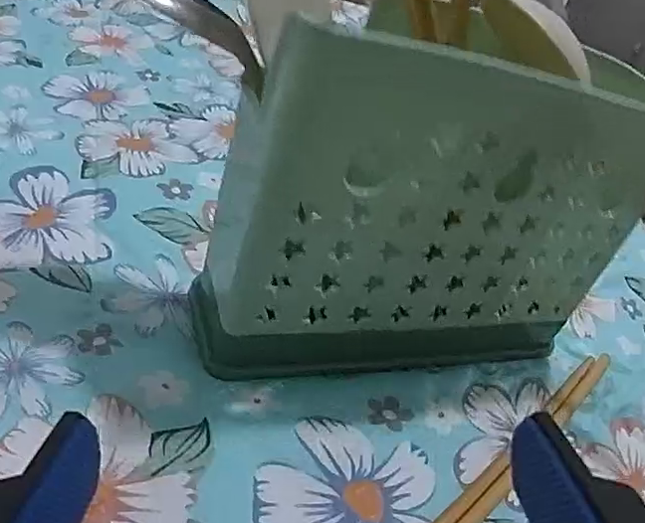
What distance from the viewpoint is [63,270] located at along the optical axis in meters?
0.24

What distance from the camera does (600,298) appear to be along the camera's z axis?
351 millimetres

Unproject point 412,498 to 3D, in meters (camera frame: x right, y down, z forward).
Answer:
(0.033, 0.086, 0.208)

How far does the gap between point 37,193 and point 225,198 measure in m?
0.12

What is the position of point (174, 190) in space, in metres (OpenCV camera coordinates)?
(-0.076, -0.037, 0.308)

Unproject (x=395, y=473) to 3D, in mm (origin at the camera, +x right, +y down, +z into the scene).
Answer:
(27, 78, 215)

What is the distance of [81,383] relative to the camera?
0.667 ft

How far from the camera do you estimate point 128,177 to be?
1.006ft

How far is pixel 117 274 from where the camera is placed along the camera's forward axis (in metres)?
0.25

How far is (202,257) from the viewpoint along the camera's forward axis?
277mm

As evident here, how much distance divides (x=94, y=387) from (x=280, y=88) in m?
0.12

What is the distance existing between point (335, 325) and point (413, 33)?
0.377ft

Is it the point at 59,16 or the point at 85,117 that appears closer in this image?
the point at 85,117

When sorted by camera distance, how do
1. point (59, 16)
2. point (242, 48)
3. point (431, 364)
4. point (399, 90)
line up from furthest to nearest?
point (59, 16)
point (431, 364)
point (242, 48)
point (399, 90)

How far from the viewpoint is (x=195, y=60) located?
441 millimetres

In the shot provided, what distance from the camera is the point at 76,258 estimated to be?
25.1cm

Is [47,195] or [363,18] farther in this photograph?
[363,18]

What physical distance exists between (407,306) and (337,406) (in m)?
0.05

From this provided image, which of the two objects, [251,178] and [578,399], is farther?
[578,399]

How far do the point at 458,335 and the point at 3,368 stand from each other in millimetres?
190

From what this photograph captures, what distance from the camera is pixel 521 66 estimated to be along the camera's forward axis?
0.648 ft

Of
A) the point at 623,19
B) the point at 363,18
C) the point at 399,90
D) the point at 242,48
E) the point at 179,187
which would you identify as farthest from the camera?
the point at 623,19

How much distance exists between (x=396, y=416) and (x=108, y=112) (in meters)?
0.25
